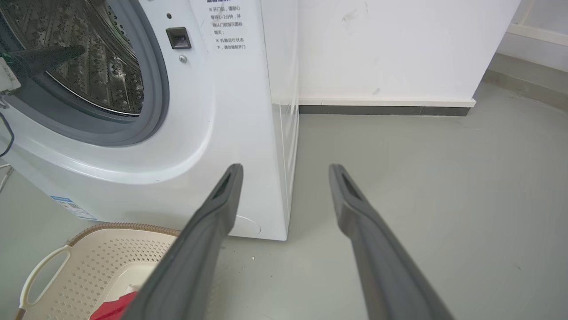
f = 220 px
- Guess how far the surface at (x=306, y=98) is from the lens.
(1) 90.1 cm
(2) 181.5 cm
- (1)
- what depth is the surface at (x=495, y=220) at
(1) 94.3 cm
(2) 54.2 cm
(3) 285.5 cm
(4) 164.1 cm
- (2)
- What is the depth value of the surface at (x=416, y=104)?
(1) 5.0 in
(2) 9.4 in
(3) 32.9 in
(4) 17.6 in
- (3)
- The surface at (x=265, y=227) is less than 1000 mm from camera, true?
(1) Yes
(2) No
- (1)
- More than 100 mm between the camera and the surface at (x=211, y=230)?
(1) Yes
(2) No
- (2)
